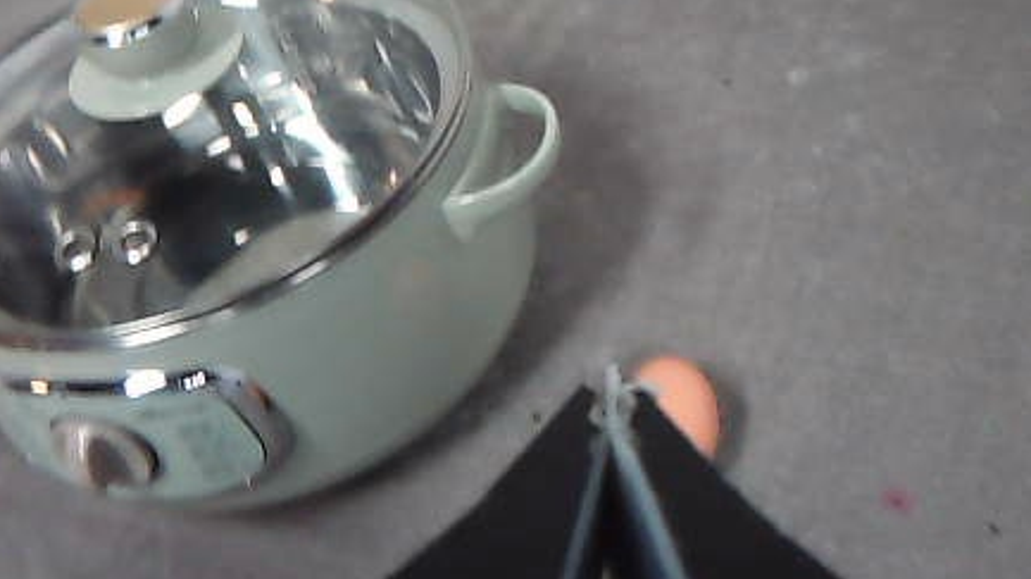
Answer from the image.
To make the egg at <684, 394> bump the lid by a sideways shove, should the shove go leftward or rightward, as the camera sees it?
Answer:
leftward
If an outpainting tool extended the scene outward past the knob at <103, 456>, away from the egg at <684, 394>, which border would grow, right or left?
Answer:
left
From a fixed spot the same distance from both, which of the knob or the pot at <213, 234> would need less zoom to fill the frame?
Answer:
the pot
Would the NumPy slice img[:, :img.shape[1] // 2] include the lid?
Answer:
yes
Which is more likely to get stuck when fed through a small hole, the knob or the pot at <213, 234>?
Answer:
the pot
